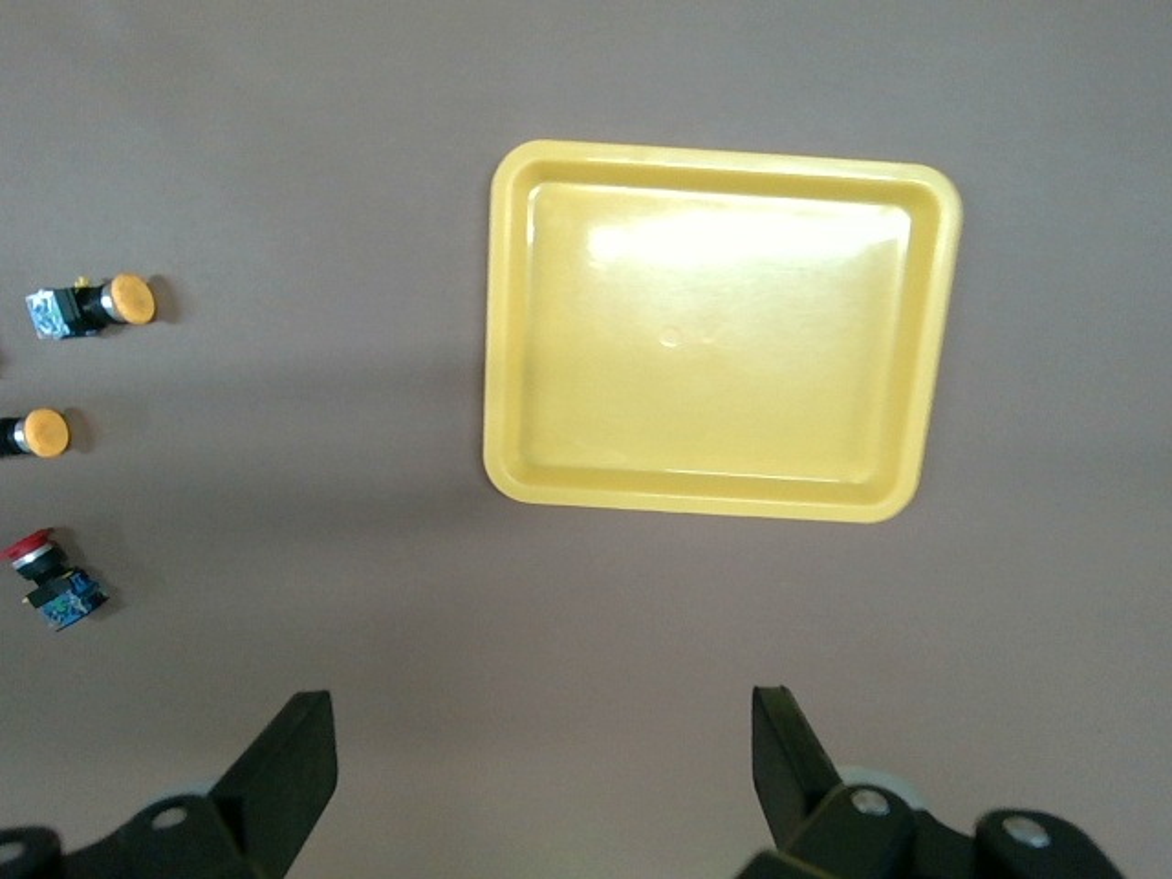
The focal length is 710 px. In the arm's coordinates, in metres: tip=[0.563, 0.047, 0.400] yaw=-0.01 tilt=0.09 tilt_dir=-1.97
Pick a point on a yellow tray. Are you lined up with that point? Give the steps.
Yellow tray: at (718, 321)
Where the gripper would land: (589, 415)
Error right in the image ≈ 0.100 m
Error up in the image ≈ 0.071 m
Image right, in the arm's axes = (cos(yaw), sin(yaw)) = (cos(-0.01), sin(-0.01)) = (1.000, -0.010)
Image up, in the arm's axes = (-sin(yaw), cos(yaw)) = (0.010, 1.000)
Move = error right · image right + error up · image up = 0.100 · (1.000, -0.010) + 0.071 · (0.010, 1.000) = (0.101, 0.070) m
Goal = tip + move = (0.563, 0.047) + (0.101, 0.070) = (0.664, 0.117) m
Length of the move = √(0.101² + 0.070²) = 0.123 m
Lined up (within 0.02 m)? 0.123 ≥ 0.02, so no
